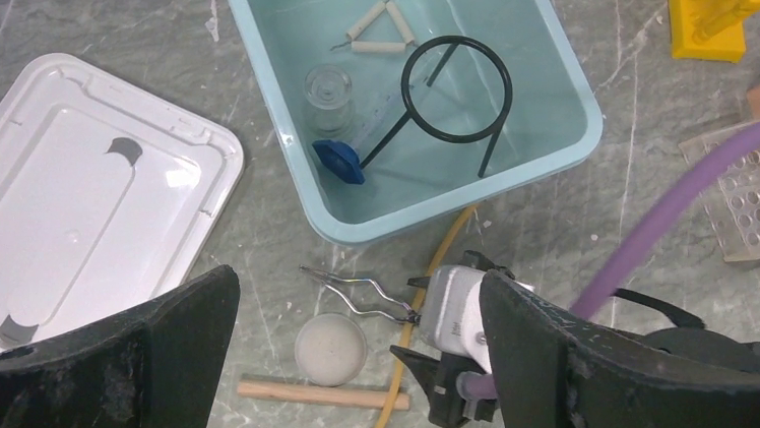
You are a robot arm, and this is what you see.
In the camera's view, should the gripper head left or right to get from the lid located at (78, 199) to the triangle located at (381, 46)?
Right
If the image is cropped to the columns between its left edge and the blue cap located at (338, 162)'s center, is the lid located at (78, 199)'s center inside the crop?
Yes
